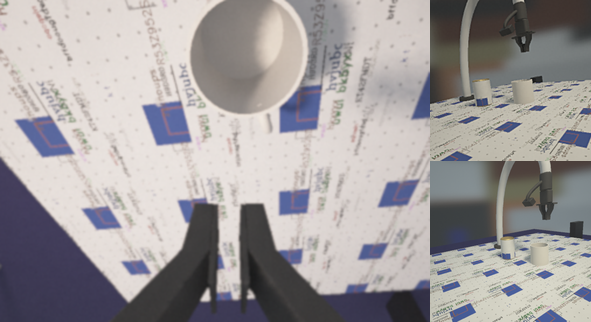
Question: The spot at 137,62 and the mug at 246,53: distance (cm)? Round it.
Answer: roughly 11 cm

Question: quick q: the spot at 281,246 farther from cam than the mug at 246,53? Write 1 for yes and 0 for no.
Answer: 1

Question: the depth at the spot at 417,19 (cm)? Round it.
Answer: roughly 22 cm

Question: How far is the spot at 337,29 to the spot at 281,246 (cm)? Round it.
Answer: roughly 36 cm

